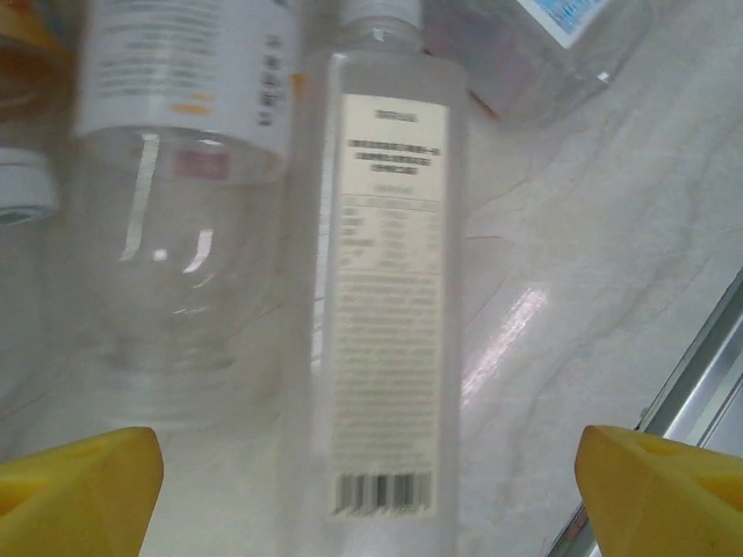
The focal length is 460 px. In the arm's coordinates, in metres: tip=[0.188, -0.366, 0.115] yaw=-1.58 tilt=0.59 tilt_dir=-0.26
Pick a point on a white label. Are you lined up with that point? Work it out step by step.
White label: at (389, 267)
Spot straight below the gripper: (345, 417)
Gap right in the picture ≈ 0.013 m
Gap up in the picture ≈ 0.043 m
Picture right, in the arm's axes = (cos(yaw), sin(yaw)) = (cos(-1.58), sin(-1.58)) = (-0.009, -1.000)
Picture up, in the arm's axes = (-sin(yaw), cos(yaw)) = (1.000, -0.009)
Move = gap right * picture right + gap up * picture up = 0.013 * (-0.009, -1.000) + 0.043 * (1.000, -0.009) = (0.043, -0.013) m
Target = tip + move = (0.188, -0.366) + (0.043, -0.013) = (0.231, -0.379) m
Length of the move = sqrt(0.043^2 + (-0.013)^2) = 0.045 m
Lined up (within 0.02 m)? 0.045 >= 0.02, so no
